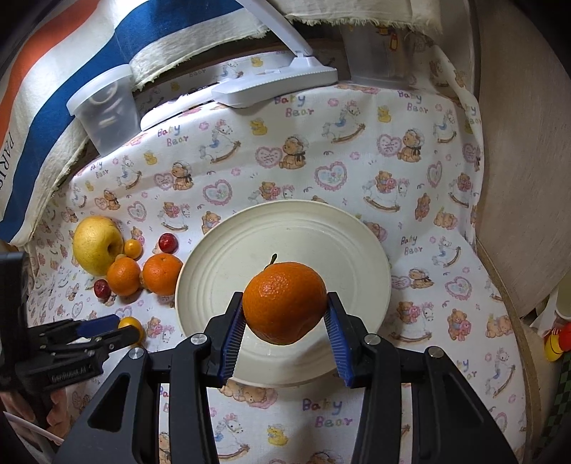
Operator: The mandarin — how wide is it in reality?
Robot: ~4.4 cm
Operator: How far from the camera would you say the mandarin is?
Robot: ~9.5 cm
